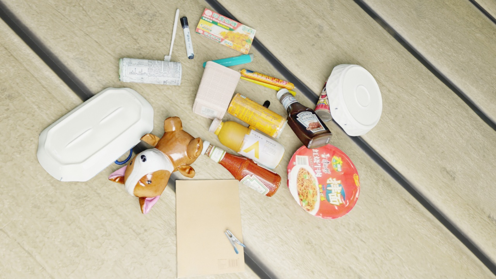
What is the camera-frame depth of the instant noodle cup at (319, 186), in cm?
88.3
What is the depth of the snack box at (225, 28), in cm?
99.4
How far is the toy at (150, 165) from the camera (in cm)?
76.7
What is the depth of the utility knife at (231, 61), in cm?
97.1
